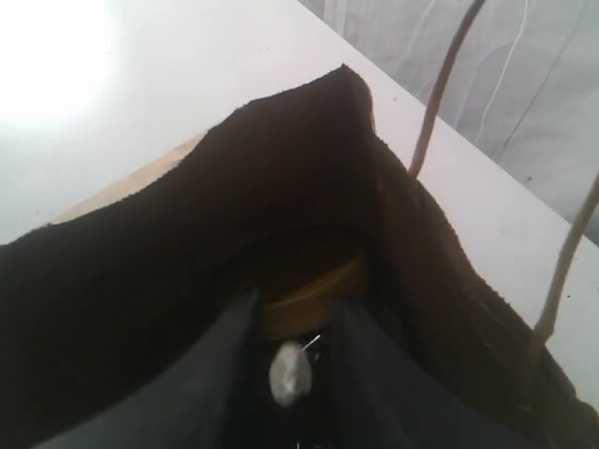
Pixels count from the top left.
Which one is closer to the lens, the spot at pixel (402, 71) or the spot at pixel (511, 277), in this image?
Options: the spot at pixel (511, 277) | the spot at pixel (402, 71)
the spot at pixel (511, 277)
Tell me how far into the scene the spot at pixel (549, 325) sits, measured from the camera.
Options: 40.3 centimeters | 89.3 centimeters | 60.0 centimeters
40.3 centimeters
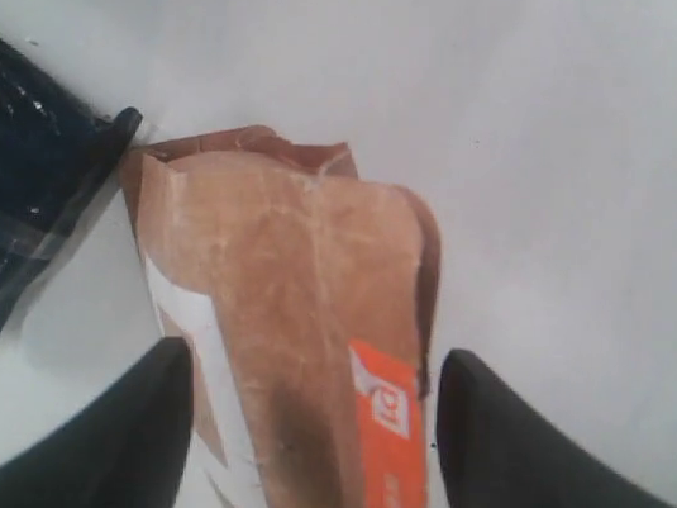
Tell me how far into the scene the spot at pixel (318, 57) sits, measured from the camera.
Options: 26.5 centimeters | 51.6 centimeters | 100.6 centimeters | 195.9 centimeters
26.5 centimeters
